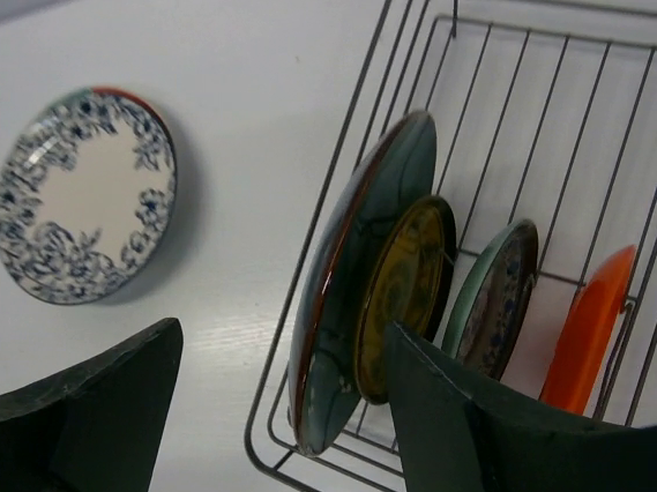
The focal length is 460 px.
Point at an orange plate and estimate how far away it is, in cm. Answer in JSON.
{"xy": [596, 306], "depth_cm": 24.1}
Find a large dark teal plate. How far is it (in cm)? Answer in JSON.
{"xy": [394, 176], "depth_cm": 22.1}
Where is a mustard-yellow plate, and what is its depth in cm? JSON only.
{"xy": [411, 277], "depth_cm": 31.2}
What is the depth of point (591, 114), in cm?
36.2
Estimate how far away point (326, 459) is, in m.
0.39
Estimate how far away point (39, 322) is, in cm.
48.1
